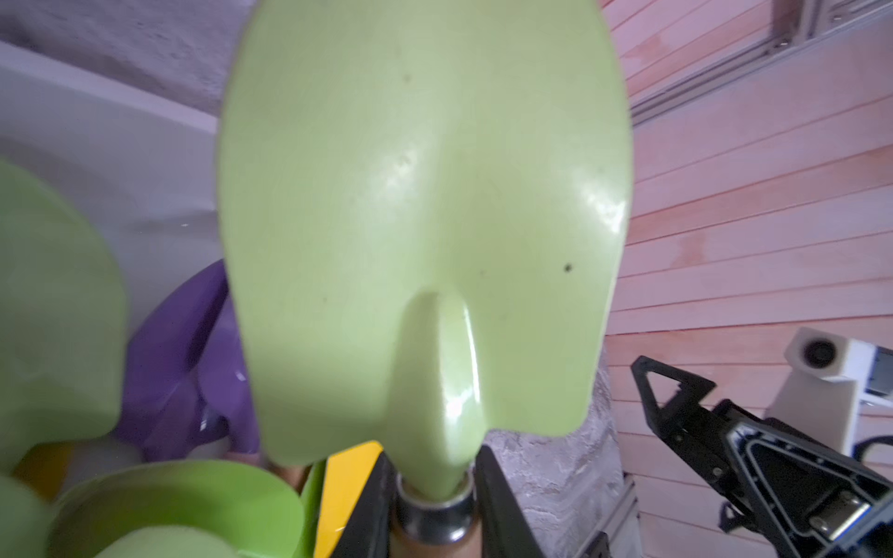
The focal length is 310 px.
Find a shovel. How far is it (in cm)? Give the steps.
Pixel: (426, 152)
Endpoints: (224, 249), (621, 249)
Apparent size = 621 − 224 = 397 px
Real size ≈ 6.4 cm
Distance = focal length × real size / apparent size = 310 × 6.4 / 397 = 5.0 cm
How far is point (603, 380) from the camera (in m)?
0.623
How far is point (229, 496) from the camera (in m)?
0.127
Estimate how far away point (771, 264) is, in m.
0.562
